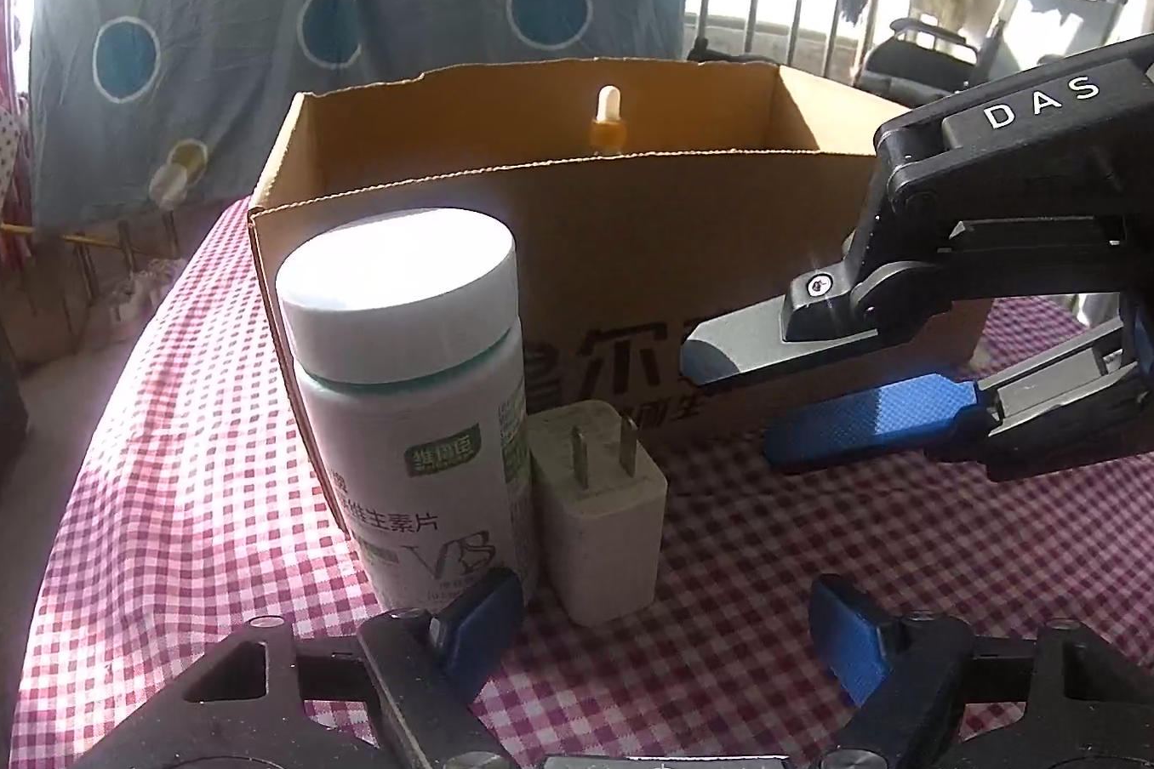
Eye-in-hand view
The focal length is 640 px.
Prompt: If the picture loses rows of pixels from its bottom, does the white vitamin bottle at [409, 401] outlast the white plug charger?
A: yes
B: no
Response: A

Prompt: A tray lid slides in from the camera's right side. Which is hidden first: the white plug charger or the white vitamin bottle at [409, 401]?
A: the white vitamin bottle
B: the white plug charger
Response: B

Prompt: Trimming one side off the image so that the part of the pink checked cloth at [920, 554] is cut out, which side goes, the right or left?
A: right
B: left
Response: A

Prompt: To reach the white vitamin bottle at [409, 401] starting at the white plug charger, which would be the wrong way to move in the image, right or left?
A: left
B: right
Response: B

